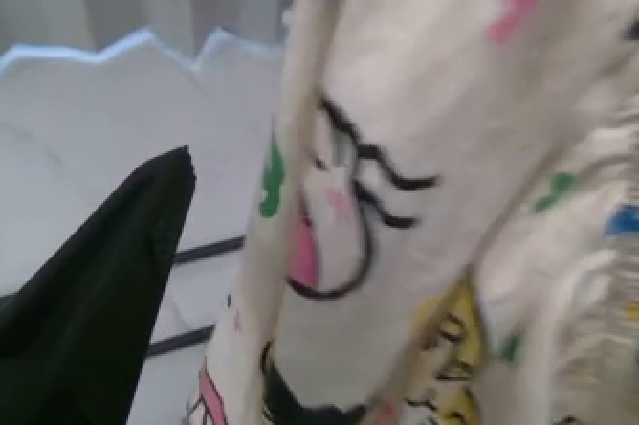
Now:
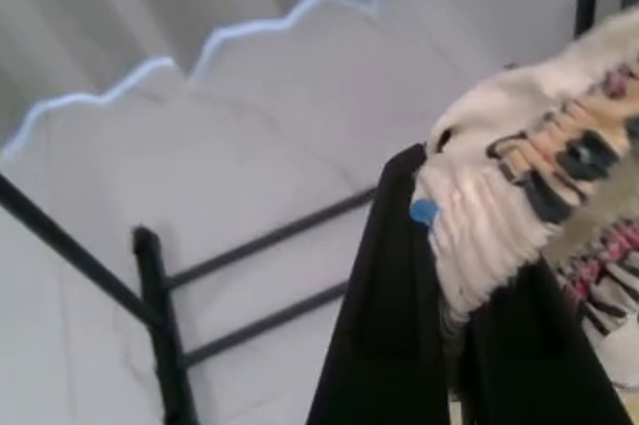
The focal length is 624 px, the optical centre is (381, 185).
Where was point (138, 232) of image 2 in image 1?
out of view
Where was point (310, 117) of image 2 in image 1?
[102, 166]
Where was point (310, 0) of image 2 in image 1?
[132, 42]
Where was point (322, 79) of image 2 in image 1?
[125, 127]
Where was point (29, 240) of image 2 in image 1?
out of view
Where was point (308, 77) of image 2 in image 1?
[110, 122]
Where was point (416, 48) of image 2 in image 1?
[231, 117]
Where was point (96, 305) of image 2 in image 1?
out of view
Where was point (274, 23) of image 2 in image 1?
[86, 55]
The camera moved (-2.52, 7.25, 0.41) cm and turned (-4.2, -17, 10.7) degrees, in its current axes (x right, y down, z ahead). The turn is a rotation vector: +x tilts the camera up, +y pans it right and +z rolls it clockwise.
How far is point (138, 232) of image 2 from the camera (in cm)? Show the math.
Match in image 1: out of view, so can't triangulate
Depth ≈ 104.1 cm
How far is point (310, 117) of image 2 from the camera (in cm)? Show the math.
Match in image 1: (102, 166)
Lens distortion: small
Corrected for the turn = (102, 166) rotated by (4.2, 17, -10.7) degrees = (299, 155)
Shift in y = 155 − 117 = 38 px
Pixels from centre = 155 − 185 = -30 px
Depth = (focal length × move down − pixels from centre × move ahead) / shift = (624 × 7.25 − (-30) × 0.41) / 38 = (4524 − (-12.3)) / 38 = 4536.3 / 38 = 119.4 cm
